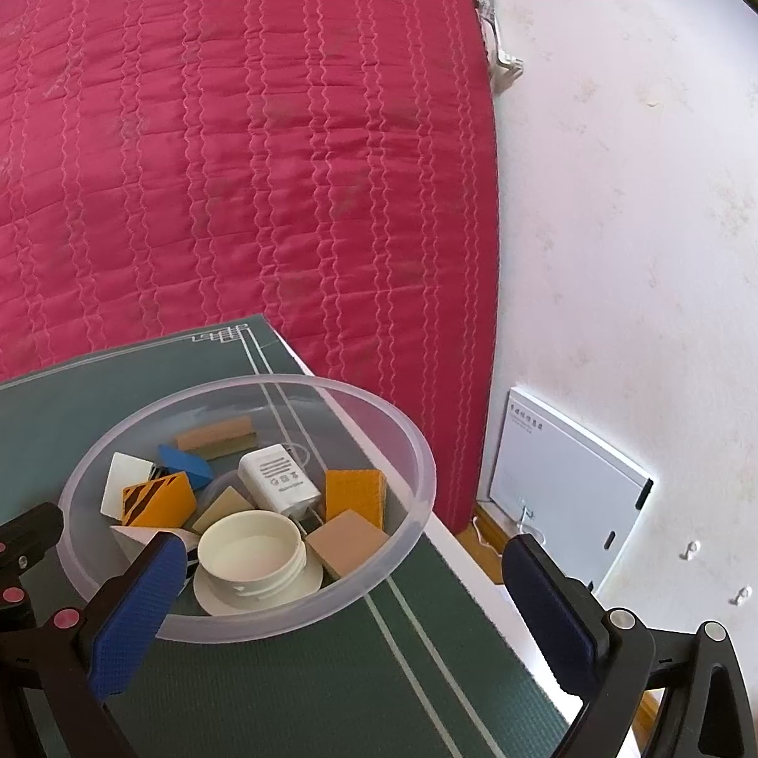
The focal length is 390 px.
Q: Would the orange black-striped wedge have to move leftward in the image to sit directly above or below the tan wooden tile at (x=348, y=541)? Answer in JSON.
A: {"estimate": "no"}
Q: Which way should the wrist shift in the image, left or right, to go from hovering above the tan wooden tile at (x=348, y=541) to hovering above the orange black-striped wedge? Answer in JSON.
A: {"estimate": "left"}
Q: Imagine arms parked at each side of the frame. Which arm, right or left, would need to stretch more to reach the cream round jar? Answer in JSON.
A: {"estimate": "right"}
